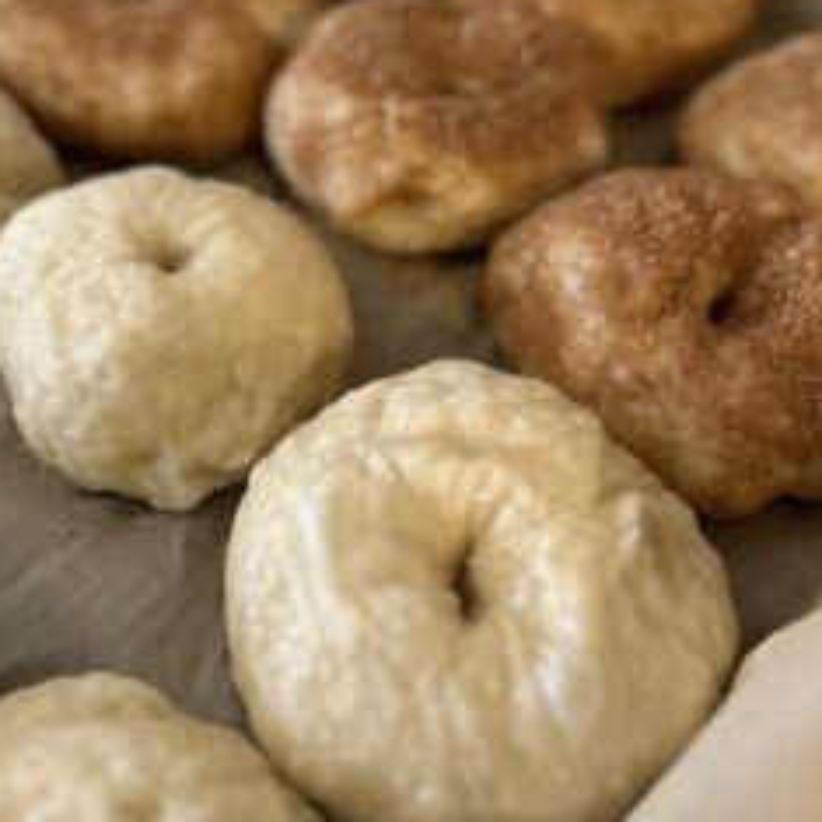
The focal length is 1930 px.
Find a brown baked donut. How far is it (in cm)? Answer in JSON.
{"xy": [711, 334], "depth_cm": 43.7}
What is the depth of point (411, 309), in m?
0.479
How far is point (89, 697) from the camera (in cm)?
37.2
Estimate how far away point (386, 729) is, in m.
0.367
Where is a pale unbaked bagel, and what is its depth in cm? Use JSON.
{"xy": [470, 620], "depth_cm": 38.2}
